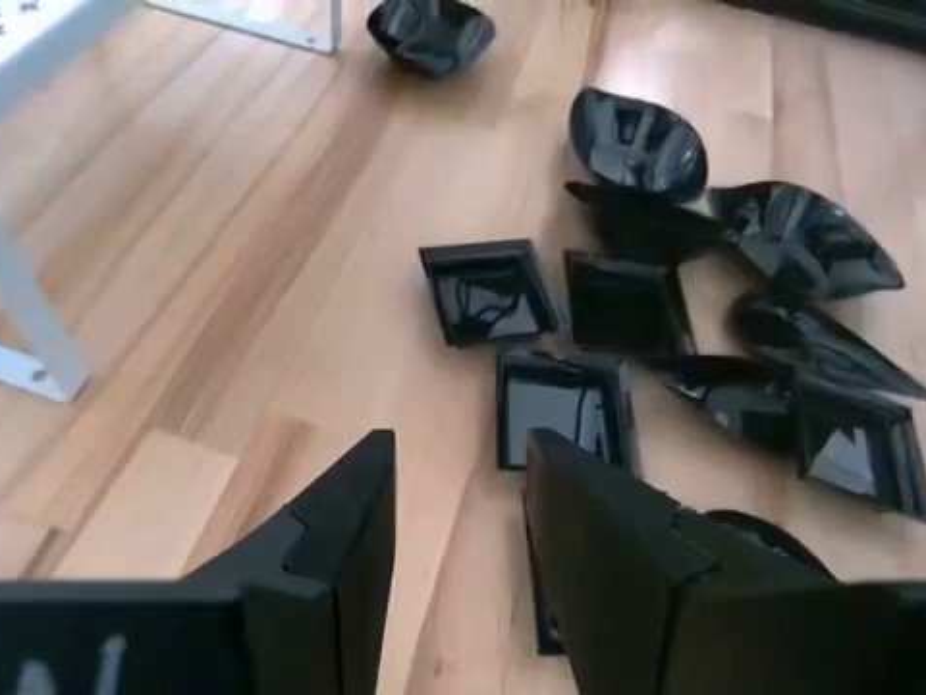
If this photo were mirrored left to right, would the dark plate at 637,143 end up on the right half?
No
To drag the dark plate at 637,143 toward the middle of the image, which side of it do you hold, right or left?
Left
